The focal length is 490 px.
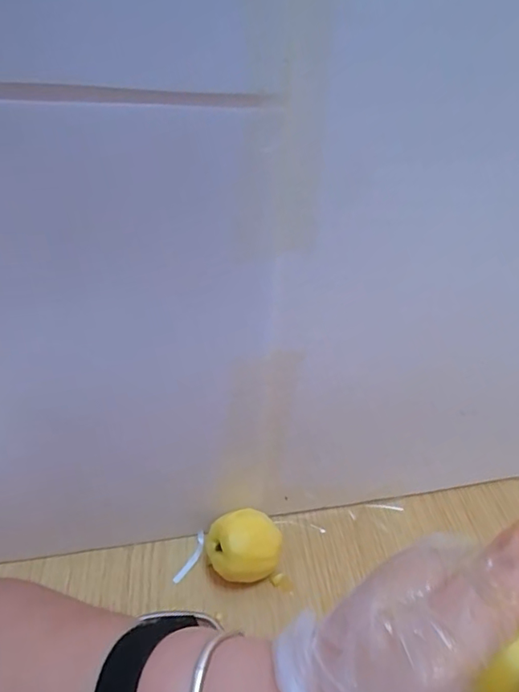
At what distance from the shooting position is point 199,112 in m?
0.21

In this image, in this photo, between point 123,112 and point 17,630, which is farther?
point 17,630

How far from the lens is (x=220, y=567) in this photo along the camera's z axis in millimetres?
362

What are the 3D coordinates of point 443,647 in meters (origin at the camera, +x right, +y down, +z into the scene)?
(0.056, 0.092, 0.151)

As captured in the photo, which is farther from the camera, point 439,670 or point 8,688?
point 8,688

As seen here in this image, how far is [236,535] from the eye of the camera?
35.8 centimetres

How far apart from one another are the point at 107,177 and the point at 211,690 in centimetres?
23.2

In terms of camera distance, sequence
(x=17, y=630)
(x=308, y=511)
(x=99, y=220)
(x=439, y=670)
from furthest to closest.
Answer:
(x=308, y=511) > (x=99, y=220) > (x=17, y=630) > (x=439, y=670)

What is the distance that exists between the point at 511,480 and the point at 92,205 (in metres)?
0.44

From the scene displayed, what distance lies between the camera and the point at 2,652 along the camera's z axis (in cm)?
22.7

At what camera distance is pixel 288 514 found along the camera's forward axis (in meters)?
0.43

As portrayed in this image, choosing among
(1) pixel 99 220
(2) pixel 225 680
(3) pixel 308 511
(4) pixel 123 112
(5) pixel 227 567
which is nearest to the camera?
(2) pixel 225 680

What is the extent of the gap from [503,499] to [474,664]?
35.1 centimetres

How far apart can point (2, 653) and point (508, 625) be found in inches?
8.46

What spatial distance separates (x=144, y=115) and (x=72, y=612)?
24.0 centimetres

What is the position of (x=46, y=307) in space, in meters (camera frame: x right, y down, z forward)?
(-0.155, -0.028, 0.358)

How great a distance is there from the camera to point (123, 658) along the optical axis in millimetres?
215

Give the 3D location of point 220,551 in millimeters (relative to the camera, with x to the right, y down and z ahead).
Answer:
(-29, 153, 368)

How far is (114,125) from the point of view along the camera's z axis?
21.5 cm

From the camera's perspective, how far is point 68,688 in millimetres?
218

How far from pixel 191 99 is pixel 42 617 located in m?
0.25

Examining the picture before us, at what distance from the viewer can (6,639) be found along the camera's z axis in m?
0.23

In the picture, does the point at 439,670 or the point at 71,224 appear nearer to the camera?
the point at 439,670
